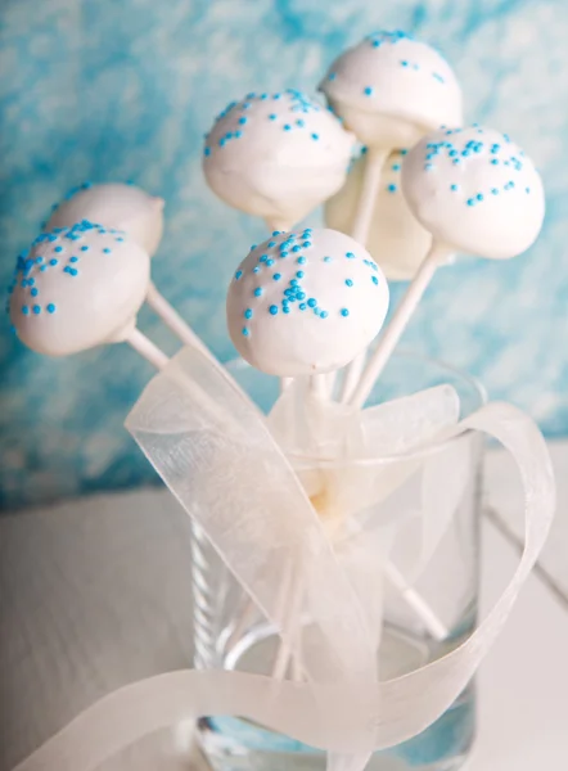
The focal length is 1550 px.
- the plain white cake pop near (306, 302) depth (from camera) (centimetres): 35.6
- width of the white cake pop near (463, 215) in scene (centimetres): 3.6
- the plain white cake pop near (306, 302) est. width (centimetres): 3.8
